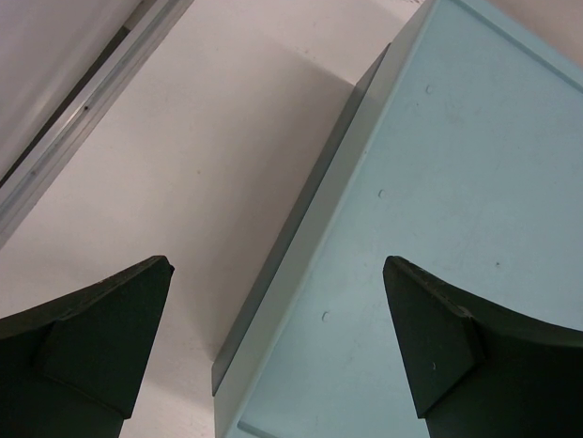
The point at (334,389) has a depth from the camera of 7.9 inches.
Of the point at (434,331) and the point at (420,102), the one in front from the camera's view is the point at (434,331).
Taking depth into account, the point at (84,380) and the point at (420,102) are 9.0 inches apart.
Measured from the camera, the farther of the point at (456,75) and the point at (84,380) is the point at (456,75).
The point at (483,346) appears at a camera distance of 2.9 inches.
